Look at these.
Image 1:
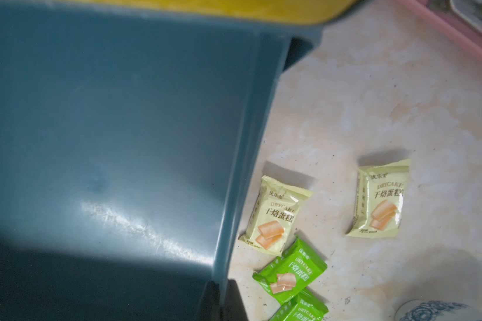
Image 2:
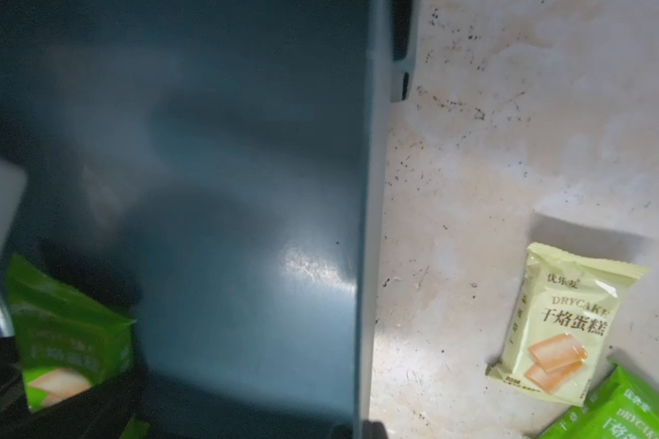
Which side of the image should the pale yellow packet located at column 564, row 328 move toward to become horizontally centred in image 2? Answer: left
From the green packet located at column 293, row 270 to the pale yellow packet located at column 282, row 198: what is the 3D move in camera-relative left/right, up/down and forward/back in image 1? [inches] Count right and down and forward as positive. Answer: [-0.8, -3.2, -0.8]
